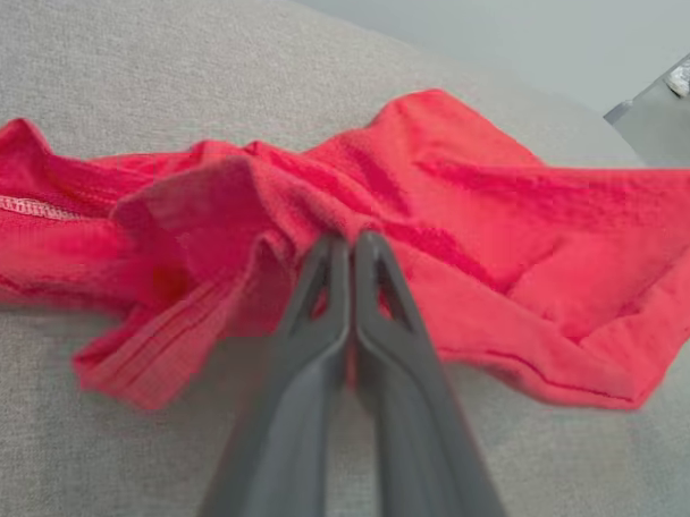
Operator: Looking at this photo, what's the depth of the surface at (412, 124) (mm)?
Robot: About 357 millimetres
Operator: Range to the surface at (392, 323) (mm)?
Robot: About 86 millimetres
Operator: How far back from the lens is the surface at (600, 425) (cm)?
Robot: About 38.9 centimetres
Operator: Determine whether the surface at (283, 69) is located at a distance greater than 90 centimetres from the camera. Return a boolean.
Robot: False
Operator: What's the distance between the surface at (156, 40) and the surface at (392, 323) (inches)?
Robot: About 12.4 inches
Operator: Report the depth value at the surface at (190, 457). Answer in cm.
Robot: About 23.0 centimetres
